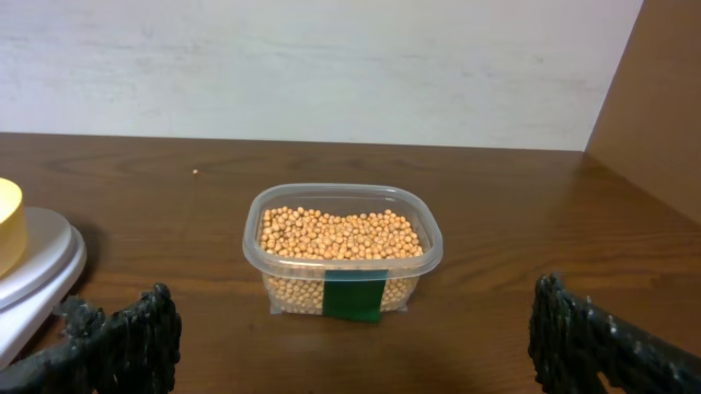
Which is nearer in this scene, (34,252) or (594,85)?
(34,252)

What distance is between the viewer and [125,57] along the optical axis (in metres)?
0.515

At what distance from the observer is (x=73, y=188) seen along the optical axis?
1.437ft

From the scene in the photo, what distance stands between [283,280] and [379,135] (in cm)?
41.1

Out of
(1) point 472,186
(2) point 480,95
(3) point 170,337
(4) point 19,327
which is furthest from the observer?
(2) point 480,95

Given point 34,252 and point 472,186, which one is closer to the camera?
point 34,252

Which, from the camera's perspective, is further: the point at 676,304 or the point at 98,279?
the point at 676,304

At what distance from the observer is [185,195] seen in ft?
1.450

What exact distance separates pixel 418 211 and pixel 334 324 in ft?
0.395

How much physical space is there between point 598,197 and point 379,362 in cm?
44.0

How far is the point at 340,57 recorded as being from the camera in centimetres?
54.9

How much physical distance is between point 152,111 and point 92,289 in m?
0.344

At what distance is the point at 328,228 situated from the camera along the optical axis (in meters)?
0.315

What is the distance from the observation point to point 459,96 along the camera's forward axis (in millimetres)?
601

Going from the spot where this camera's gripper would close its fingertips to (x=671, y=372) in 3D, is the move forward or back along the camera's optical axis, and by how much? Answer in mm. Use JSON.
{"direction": "back", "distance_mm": 40}

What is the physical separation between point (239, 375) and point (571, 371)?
0.232 meters

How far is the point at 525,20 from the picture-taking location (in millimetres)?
549

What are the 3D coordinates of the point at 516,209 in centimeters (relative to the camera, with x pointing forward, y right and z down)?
(46.9, 22.4, 1.9)

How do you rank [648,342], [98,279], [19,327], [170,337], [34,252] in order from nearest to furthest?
[648,342], [170,337], [19,327], [34,252], [98,279]

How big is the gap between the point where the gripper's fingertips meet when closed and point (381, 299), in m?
0.193

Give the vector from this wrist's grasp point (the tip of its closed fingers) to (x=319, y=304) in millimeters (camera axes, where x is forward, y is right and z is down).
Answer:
(183, -22, 51)

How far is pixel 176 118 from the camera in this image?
56.9 centimetres

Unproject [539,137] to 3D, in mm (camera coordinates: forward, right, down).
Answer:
(656, 357, -107)

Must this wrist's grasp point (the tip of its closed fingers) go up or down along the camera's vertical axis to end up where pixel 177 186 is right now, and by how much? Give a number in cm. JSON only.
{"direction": "up", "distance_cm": 4.6}

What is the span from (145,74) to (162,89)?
0.030m

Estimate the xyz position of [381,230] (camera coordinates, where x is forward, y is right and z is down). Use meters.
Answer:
(0.316, 0.031, 0.031)

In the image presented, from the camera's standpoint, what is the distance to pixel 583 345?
0.230 feet
